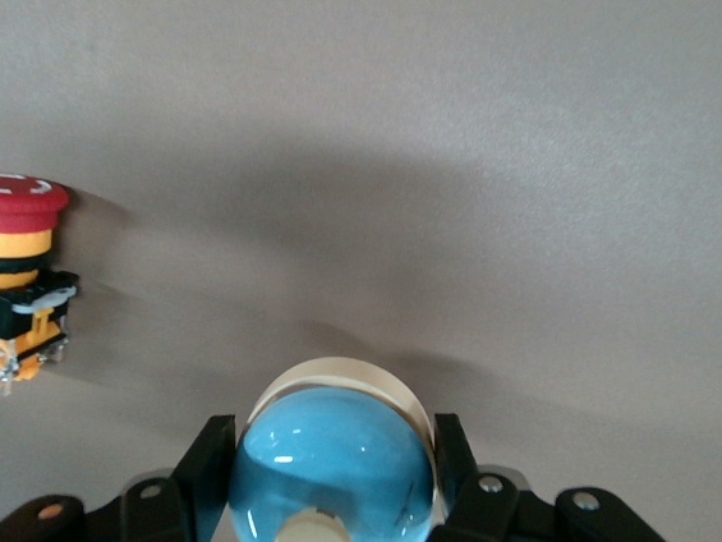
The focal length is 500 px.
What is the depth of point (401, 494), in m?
0.128
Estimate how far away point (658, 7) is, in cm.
16.1
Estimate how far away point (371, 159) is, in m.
0.180
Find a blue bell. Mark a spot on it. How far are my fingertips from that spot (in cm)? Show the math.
Where the fingertips would meet: at (333, 435), depth ≈ 16.4 cm
Blue bell: at (334, 463), depth ≈ 12.6 cm
Ahead = object depth - fingertip depth = 12.6 - 16.4 = -3.8 cm
Right of the fingertips ≈ 0.3 cm
Down from the fingertips ≈ -0.7 cm
Distance = √(ahead² + right² + down²) = √((-3.8)² + 0.3² + (-0.7)²) = 3.9 cm
